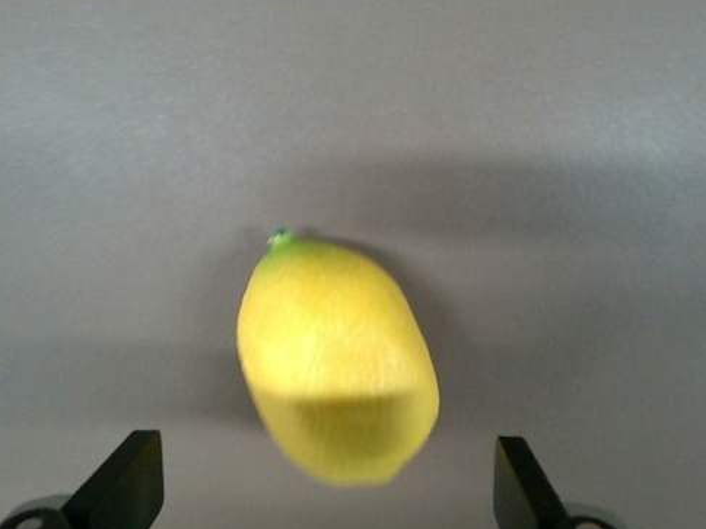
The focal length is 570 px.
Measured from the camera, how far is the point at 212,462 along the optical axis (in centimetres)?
23.6

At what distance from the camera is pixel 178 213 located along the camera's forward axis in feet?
0.713

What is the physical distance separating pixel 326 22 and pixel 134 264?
0.117m

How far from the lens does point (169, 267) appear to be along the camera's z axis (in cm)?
22.1

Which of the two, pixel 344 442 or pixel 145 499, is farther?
pixel 344 442

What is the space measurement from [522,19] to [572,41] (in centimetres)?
2.1

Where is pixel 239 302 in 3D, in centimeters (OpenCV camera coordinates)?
(-4.5, 1.5, 22.5)

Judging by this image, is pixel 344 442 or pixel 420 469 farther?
pixel 420 469

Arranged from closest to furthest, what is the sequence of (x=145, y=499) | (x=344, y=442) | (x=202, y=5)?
(x=145, y=499) < (x=344, y=442) < (x=202, y=5)

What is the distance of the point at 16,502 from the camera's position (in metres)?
0.235

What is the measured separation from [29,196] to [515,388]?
0.206 meters

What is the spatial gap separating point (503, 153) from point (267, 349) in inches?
4.59

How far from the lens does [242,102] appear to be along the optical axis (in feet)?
0.691

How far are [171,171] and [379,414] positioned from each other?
0.388ft

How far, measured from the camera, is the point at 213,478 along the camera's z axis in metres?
0.237

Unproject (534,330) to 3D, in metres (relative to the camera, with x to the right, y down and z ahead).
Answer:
(0.075, 0.027, 0.232)

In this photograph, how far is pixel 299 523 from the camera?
242 millimetres

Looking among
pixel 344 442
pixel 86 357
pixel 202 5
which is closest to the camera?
pixel 344 442

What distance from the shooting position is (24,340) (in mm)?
223

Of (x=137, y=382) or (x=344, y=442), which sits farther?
(x=137, y=382)

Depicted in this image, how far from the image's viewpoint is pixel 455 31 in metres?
0.209

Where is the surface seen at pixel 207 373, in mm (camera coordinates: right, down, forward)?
(-58, 44, 229)

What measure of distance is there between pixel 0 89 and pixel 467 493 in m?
0.244
